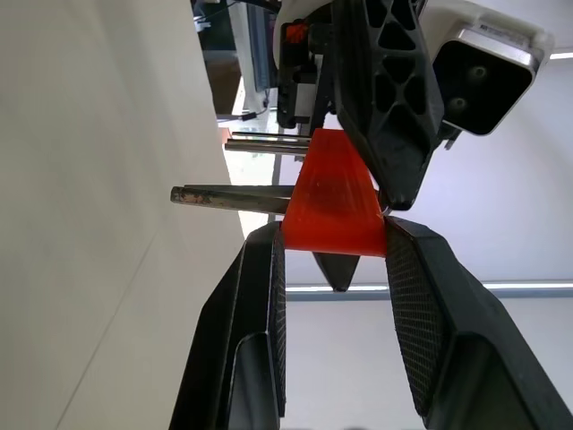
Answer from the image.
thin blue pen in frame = false
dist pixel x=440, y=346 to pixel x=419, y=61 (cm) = 6.4
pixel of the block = x=333, y=202
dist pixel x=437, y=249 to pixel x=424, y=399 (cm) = 2.9
